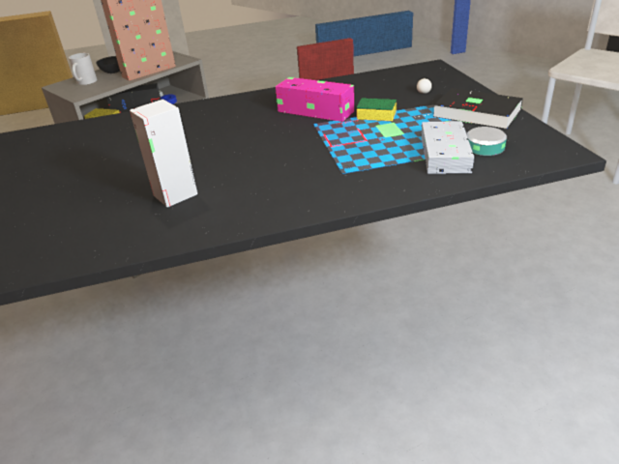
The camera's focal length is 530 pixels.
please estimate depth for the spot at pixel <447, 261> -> 2.108 m
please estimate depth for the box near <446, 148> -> 1.129 m
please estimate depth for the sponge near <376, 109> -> 1.343 m
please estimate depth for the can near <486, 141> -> 1.150 m
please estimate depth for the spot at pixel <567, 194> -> 2.434 m
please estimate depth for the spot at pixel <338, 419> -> 1.559 m
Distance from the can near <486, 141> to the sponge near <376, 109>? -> 0.310 m
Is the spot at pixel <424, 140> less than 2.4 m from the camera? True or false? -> true
